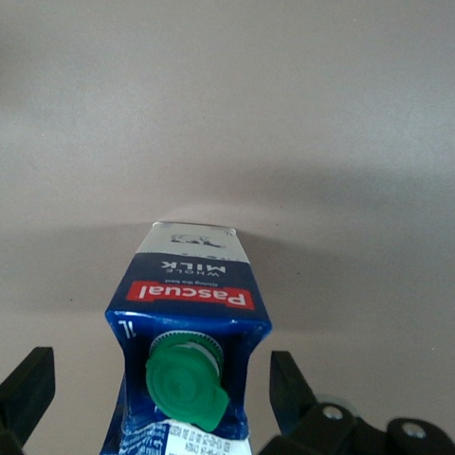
Query: Compute the lateral displacement of the green round cap from the center of the fingertips. Reply in plain English.
Result: Just about 1.1 cm right.
